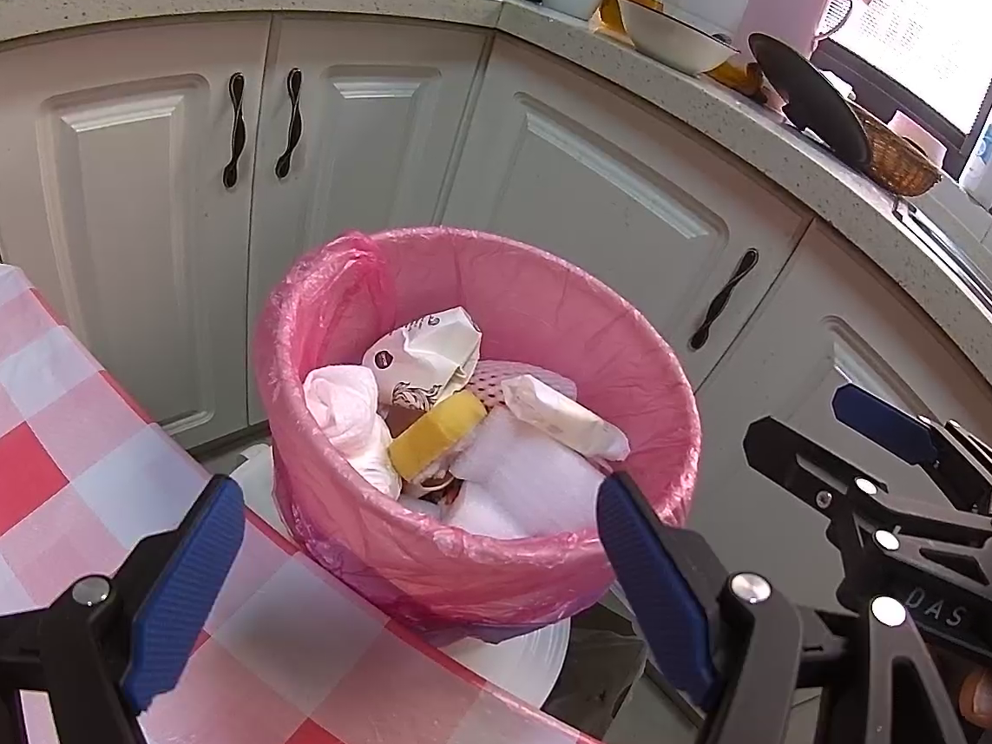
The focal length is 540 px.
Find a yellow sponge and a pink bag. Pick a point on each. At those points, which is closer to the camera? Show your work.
Yellow sponge: at (459, 412), depth: about 31.4 cm
Pink bag: at (536, 310), depth: about 38.1 cm
Compare the depths: 31.4 < 38.1
Closer to the camera: yellow sponge
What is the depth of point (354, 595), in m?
0.235
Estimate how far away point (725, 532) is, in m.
0.543
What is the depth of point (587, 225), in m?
0.597
